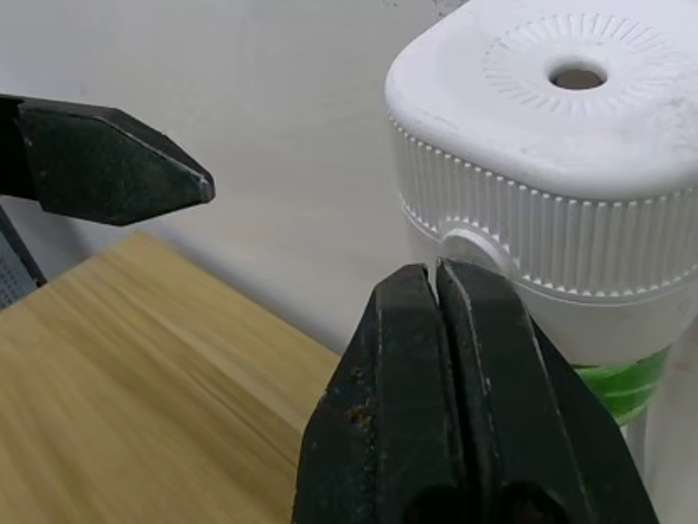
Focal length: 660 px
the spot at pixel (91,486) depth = 359 millimetres.
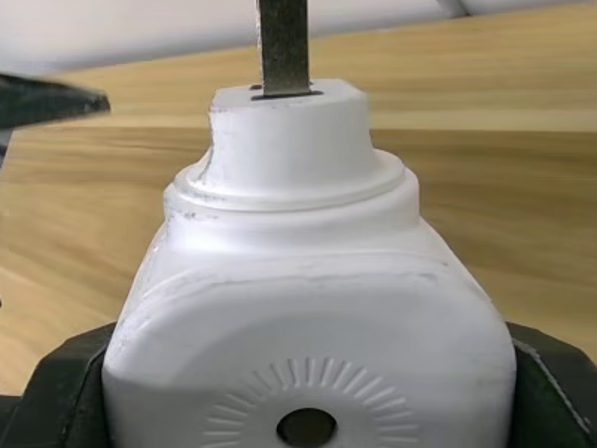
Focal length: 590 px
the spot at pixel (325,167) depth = 76 millimetres.
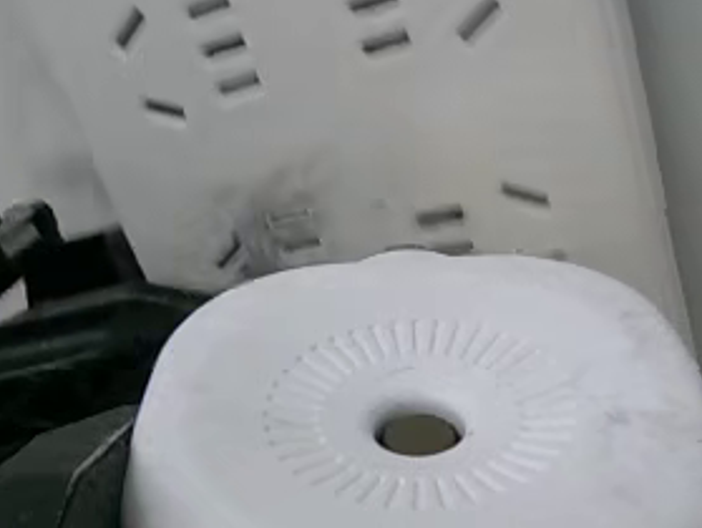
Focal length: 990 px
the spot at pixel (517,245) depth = 194 millimetres.
